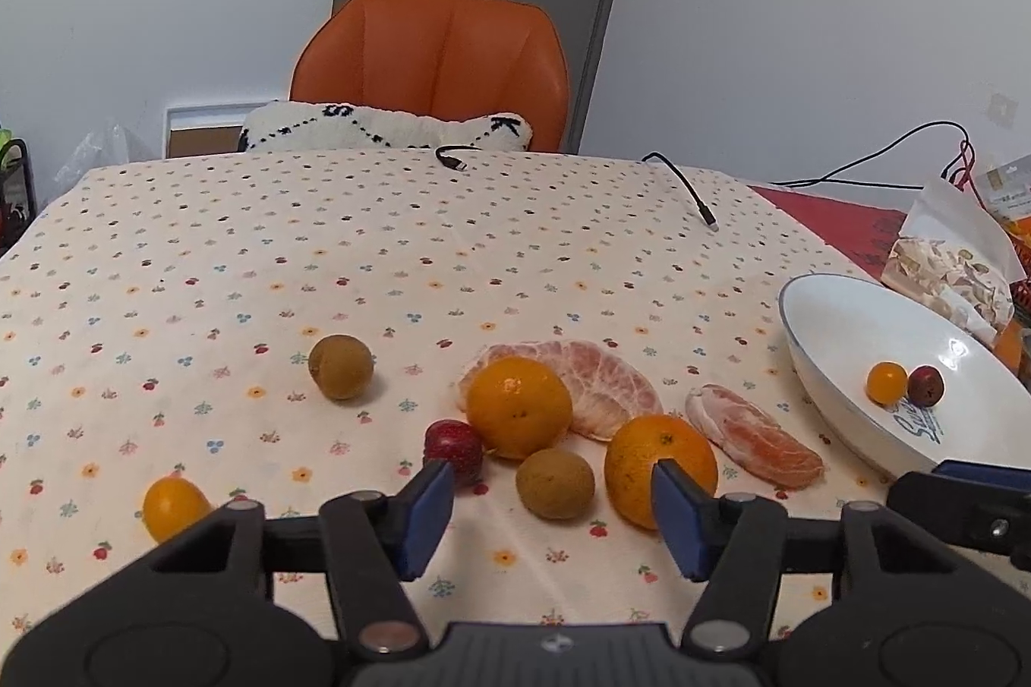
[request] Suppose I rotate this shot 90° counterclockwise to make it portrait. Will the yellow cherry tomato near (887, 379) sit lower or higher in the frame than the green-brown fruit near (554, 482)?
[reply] higher
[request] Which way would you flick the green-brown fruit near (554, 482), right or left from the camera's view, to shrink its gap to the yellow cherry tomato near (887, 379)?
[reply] right
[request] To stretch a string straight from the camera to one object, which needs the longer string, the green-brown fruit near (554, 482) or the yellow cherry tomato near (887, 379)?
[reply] the yellow cherry tomato
